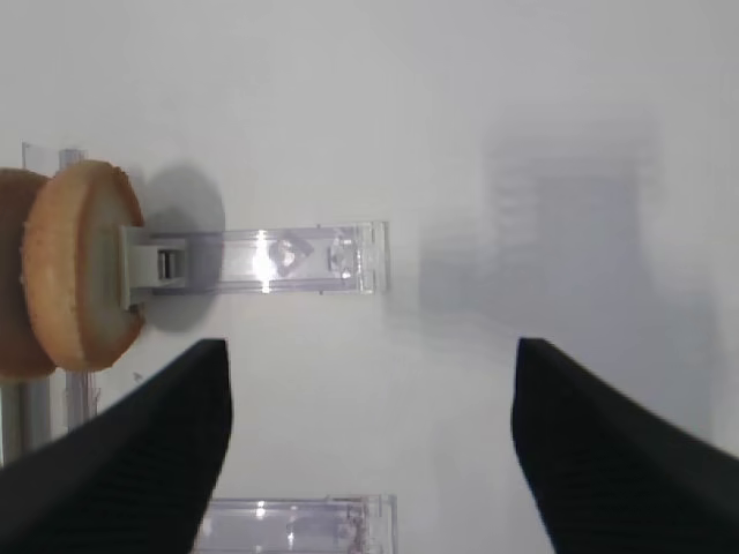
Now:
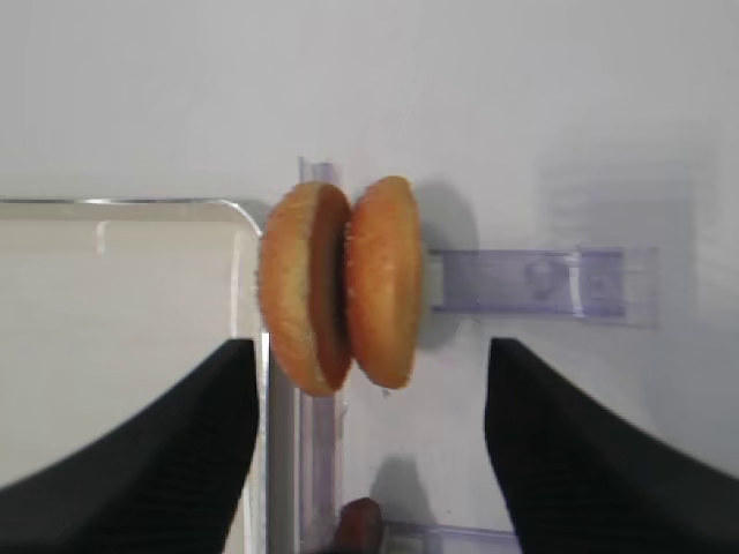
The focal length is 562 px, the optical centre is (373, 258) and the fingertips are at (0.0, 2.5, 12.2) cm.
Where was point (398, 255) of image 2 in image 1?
[57, 239]
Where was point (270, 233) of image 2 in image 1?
out of view
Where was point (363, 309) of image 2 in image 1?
[26, 295]
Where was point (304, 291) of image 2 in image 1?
out of view
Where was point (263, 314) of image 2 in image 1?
out of view
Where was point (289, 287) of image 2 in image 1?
out of view
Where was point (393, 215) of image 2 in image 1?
[58, 199]
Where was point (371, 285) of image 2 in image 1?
[29, 269]
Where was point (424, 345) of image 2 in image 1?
[168, 327]
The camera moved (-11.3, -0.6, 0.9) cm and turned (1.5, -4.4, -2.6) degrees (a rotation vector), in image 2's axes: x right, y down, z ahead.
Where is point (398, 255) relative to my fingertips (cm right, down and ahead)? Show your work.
Match in image 1: (57, 239)
Lens distortion: small
Corrected for the turn = (57, 239) rotated by (-1.5, 4.4, 2.6) degrees = (113, 241)
Parallax in x = 113 - 398 = -285 px
Pixels from centre = 113 - 373 = -260 px
Depth = (focal length · move right - pixels from centre · move ahead) / parallax = (562 · (-11.3) - (-260) · 0.9) / (-285) = (-6350.6 - (-234)) / (-285) = -6116.6 / (-285) = 21.5 cm
Right of the camera = (x - centre x) · depth / focal length = (398 - 373) · 21.5 / 562 = 1.0 cm
Down from the camera = (y - centre y) · depth / focal length = (255 - 258) · 21.5 / 562 = -0.1 cm
Offset = (right, down, depth) - fingertips = (1.0, -0.1, 21.5) - (0.0, 2.5, 12.2) = (1.0, -2.6, 9.3) cm
Between the fingers? no
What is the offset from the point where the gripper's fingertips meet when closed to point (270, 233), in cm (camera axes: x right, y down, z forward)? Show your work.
Match in image 1: out of view, so can't triangulate
Estimated depth ≈ 21.7 cm
Right of the camera = (x - centre x) · depth / focal length = (270 - 373) · 21.7 / 562 = -4.0 cm
Down from the camera = (y - centre y) · depth / focal length = (233 - 258) · 21.7 / 562 = -1.0 cm
Offset = (right, down, depth) - fingertips = (-4.0, -1.0, 21.7) - (0.0, 2.5, 12.2) = (-4.0, -3.5, 9.5) cm
Between the fingers? no
